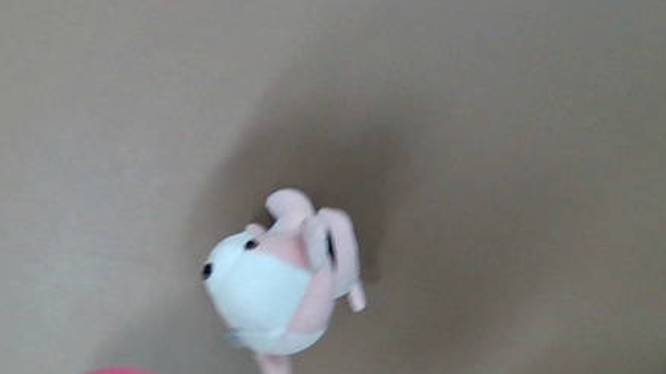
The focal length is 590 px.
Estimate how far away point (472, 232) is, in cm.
60.8
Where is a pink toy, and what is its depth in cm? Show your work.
Location: (275, 281)
Endpoints: (244, 232), (328, 323)
Apparent span = √((328 − 244)² + (323 − 232)²) = 124 px
True span ≈ 10.4 cm
Distance from the camera = focal length × true span ÷ apparent span = 590 × 10.4 ÷ 124 = 49.5 cm
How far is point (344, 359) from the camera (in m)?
0.678
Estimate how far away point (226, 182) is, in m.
0.613
